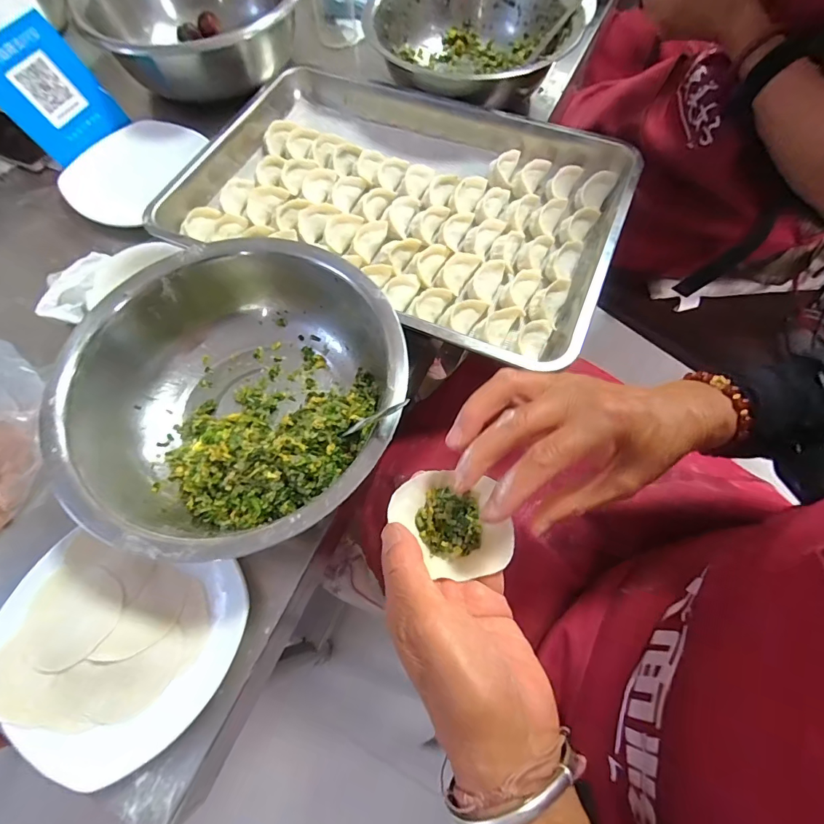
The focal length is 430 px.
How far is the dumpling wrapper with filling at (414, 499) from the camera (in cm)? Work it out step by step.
Edge pixels: (387, 521), (512, 521)
True span ~ 7.5 cm
Span in the image = 512 - 387 = 125 px
Depth = focal length * true span / span in the image = 430 * 7.5 / 125 = 25.8 cm
